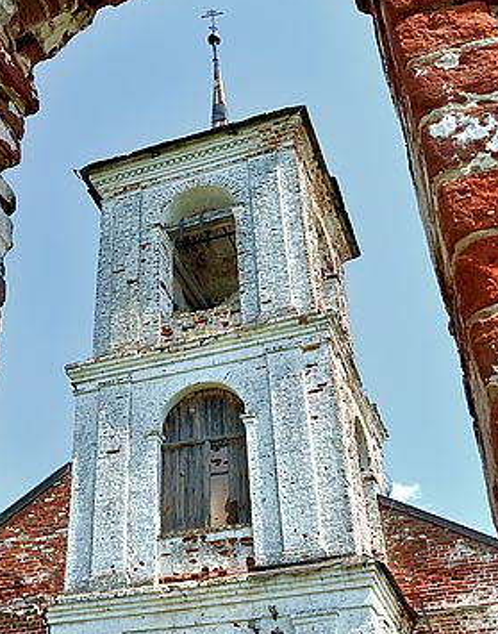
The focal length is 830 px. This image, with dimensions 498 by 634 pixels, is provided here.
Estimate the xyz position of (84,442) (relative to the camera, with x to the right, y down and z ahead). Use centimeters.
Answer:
(-237, 181, 1190)

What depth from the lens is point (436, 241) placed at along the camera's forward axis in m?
1.42

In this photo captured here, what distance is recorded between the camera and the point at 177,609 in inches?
390

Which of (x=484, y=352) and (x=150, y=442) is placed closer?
(x=484, y=352)

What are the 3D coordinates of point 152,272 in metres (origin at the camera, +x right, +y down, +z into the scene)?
(-1.54, -0.70, 13.32)

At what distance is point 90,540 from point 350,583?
3635 mm

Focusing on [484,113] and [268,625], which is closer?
[484,113]

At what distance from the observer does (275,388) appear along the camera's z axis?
442 inches

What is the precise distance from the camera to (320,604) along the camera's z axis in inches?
373

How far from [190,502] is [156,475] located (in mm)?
590

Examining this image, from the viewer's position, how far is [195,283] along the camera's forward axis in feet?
49.4

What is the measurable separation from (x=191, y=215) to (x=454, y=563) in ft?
23.1

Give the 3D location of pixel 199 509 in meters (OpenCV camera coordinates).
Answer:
(-0.66, 2.56, 10.91)

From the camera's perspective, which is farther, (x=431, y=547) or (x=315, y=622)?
(x=431, y=547)

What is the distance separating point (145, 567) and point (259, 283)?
14.6ft

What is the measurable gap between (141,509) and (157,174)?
604 cm

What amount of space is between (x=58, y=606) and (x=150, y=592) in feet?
4.18

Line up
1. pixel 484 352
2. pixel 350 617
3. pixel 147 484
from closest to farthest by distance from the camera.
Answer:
pixel 484 352, pixel 350 617, pixel 147 484

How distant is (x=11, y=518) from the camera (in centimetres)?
1314

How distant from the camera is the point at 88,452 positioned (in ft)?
38.6

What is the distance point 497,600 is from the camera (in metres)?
11.2

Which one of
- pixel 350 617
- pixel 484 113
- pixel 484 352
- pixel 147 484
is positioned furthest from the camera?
pixel 147 484

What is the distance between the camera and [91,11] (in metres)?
2.94
